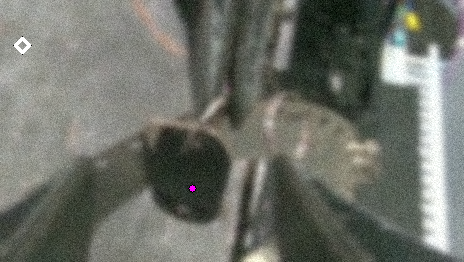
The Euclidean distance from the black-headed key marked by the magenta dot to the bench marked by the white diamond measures 0.312 m.
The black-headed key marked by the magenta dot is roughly 0.022 m across.
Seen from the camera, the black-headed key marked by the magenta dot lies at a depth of 0.155 m.
